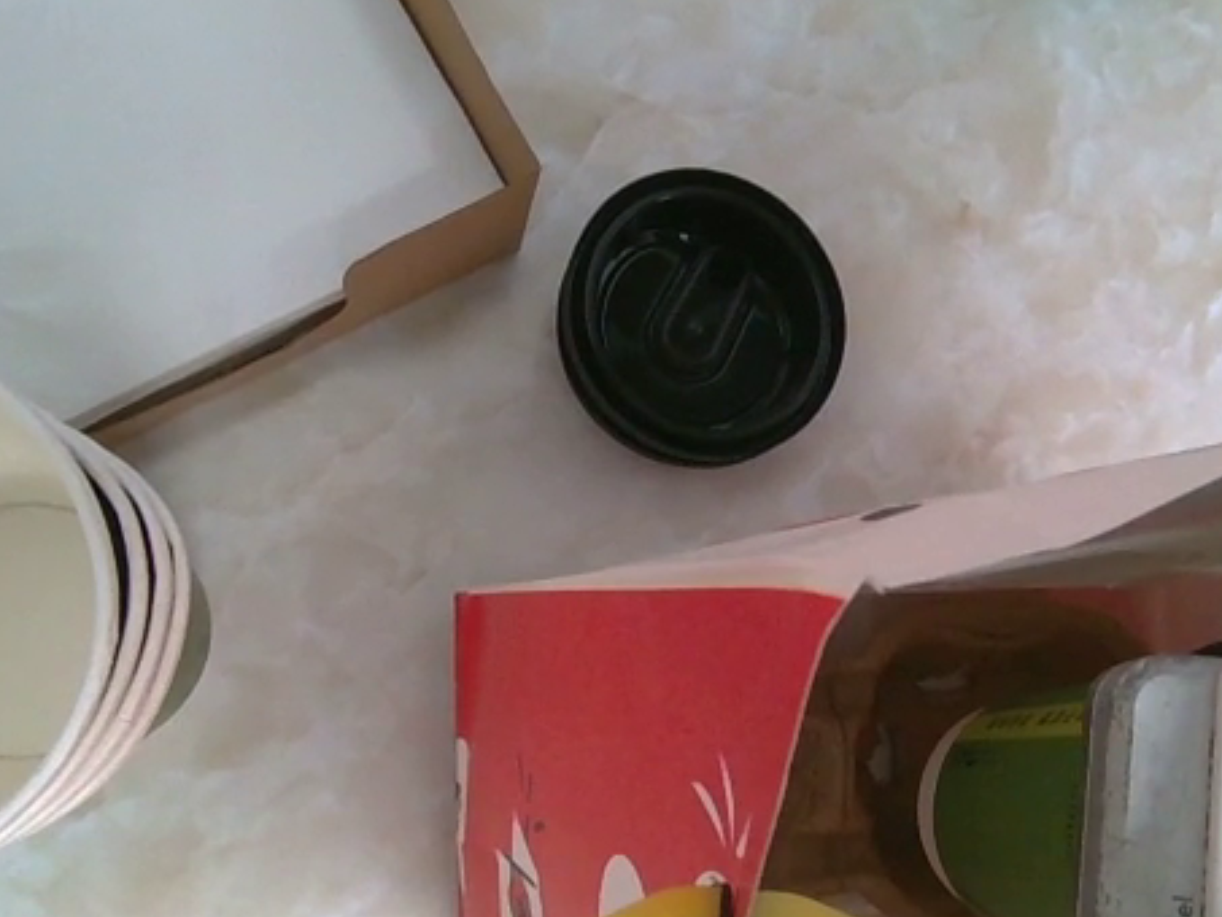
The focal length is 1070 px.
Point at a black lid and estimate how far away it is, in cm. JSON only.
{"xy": [700, 295], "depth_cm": 34.0}
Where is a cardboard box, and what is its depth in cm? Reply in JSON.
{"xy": [249, 141], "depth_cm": 29.6}
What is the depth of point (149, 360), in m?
0.284
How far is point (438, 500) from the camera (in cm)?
33.1
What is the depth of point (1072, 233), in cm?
40.7
